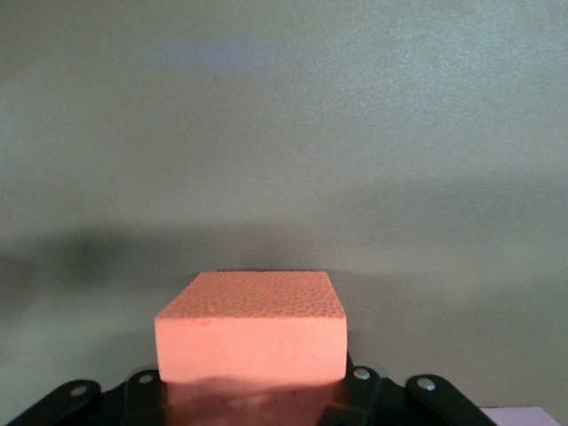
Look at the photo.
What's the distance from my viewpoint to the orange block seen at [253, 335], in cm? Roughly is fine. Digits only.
11

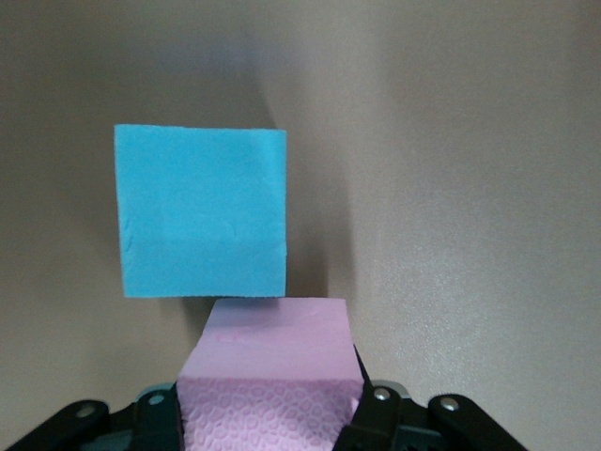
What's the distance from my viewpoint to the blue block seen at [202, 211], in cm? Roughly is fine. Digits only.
13

